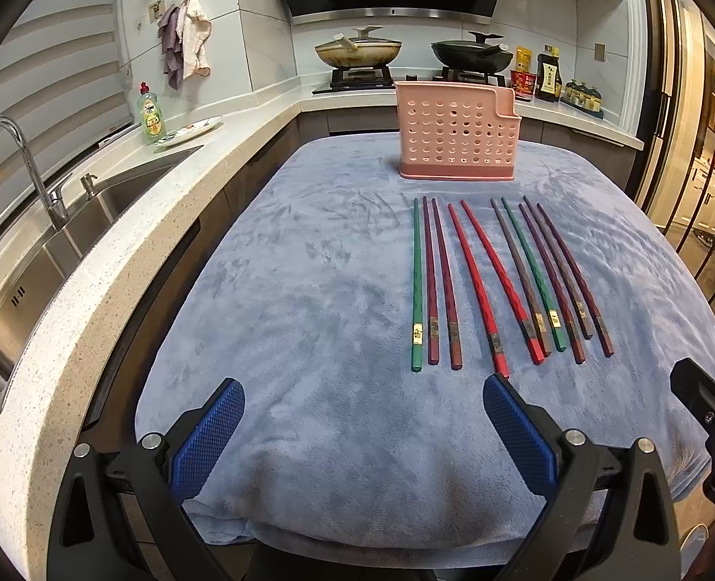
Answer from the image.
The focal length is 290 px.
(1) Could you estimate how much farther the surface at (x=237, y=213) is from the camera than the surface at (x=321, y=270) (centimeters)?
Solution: 19.5 cm
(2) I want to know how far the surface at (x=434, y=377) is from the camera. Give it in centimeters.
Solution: 19.3 cm
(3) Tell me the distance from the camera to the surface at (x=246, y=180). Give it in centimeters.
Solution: 48.6 cm
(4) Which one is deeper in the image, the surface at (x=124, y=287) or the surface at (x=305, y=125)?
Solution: the surface at (x=305, y=125)
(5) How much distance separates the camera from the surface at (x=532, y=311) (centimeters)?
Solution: 21.7 cm
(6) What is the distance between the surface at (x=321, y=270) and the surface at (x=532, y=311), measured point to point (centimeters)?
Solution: 19.6 cm
